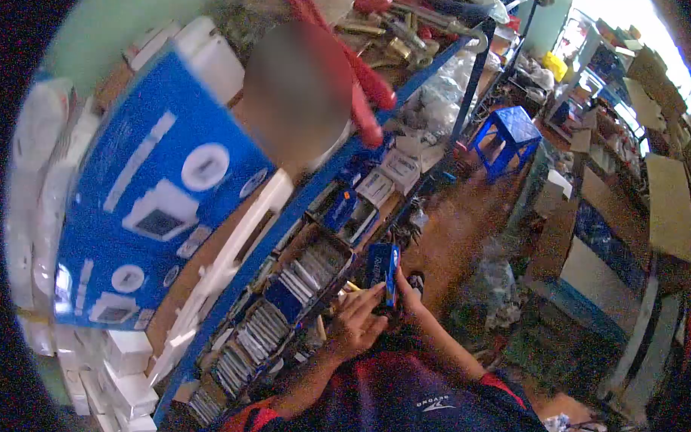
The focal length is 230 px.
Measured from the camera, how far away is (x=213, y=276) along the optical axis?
16.1 cm

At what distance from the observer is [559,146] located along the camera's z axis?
1230 millimetres

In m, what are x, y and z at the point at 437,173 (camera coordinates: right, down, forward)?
(0.575, -0.271, 1.364)

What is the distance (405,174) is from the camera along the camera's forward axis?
2.383 feet

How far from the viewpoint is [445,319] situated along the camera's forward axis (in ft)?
3.666

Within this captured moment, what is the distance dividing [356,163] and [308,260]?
334 millimetres

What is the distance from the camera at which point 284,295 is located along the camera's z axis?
26.03 inches

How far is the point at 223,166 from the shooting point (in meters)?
0.179

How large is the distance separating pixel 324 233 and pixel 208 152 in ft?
1.793

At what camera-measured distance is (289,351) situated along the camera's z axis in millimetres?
617

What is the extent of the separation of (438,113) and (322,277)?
675 millimetres

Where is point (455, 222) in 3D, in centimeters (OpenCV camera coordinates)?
(67.5, 4.1, 132.0)

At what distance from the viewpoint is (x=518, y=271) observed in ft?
2.690

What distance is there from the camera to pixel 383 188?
0.723 m

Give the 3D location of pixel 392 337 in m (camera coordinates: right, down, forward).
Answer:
(0.088, 0.234, 0.398)
